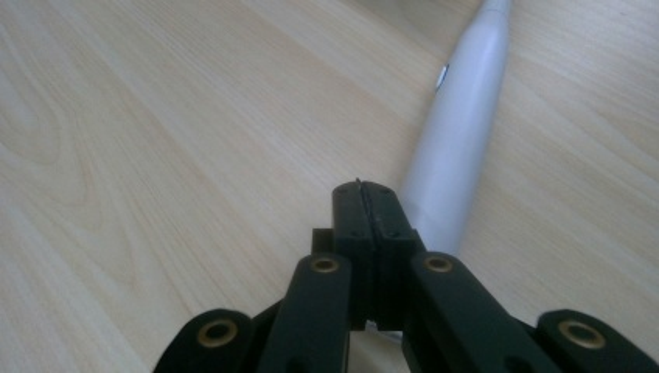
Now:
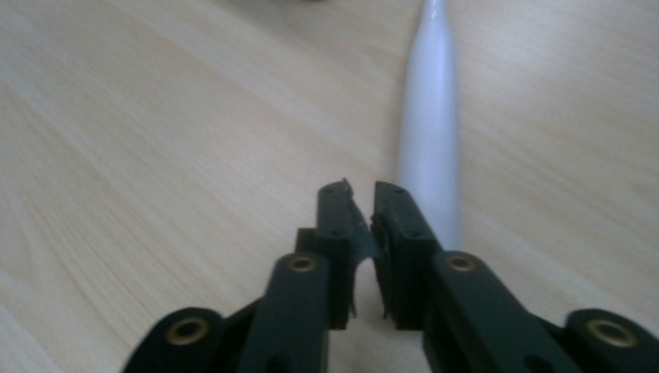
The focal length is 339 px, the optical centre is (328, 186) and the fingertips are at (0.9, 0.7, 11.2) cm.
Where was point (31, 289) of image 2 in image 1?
[130, 291]
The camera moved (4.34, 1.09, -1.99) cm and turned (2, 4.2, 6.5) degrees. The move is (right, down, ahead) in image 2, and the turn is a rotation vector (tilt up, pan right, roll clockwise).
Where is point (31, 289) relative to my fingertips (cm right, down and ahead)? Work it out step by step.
Same point in image 1: (130, 291)
Lens distortion: small
Without the rotation = (130, 291) rotated by (-2, -4.2, -6.5) degrees = (107, 334)
Shift in x = 107 - 31 = 76 px
Pixels from centre = 107 - 328 = -221 px
Depth = (focal length * move right - pixels from centre * move ahead) / shift = (339 * 4.34 - (-221) * (-1.99)) / 76 = (1471.26 - 439.79) / 76 = 1031.47 / 76 = 13.6 cm
Right of the camera = (x - centre x) * depth / focal length = (31 - 328) * 13.6 / 339 = -11.9 cm
Down from the camera = (y - centre y) * depth / focal length = (289 - 186) * 13.6 / 339 = 4.1 cm
From the fingertips = (right, down, depth) - fingertips = (-11.9, 4.1, 13.6) - (0.9, 0.7, 11.2) = (-12.8, 3.4, 2.4) cm
Between the fingers? no
